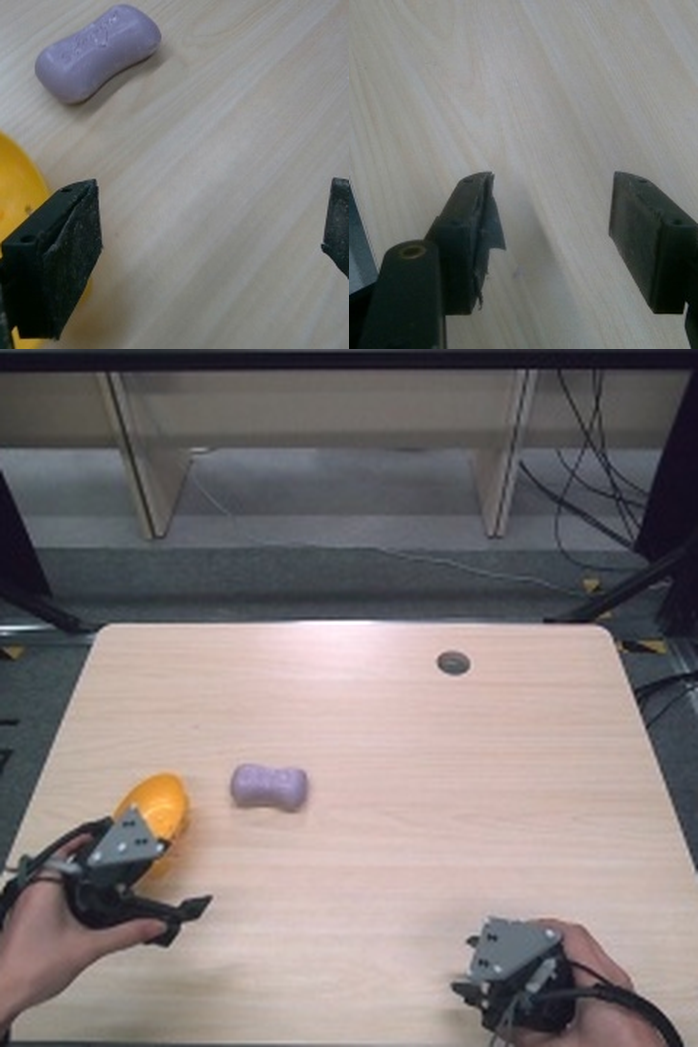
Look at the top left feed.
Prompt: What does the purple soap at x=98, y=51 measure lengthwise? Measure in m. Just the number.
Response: 0.089

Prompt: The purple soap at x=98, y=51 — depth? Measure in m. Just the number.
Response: 0.218

